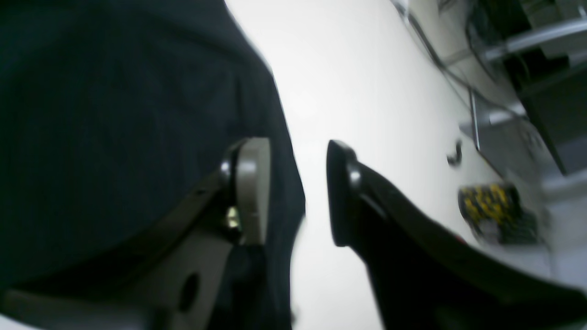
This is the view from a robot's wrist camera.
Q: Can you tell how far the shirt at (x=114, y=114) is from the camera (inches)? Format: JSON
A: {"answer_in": 7.4}
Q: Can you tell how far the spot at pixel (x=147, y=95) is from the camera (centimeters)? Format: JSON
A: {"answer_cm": 20.3}
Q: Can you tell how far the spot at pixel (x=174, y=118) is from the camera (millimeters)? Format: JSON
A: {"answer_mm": 213}
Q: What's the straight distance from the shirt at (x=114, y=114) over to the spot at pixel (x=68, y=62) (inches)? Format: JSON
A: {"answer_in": 1.8}
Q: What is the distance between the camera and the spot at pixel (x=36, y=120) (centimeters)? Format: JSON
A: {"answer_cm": 16.0}
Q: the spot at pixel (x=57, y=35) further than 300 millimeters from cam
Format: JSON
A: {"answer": false}
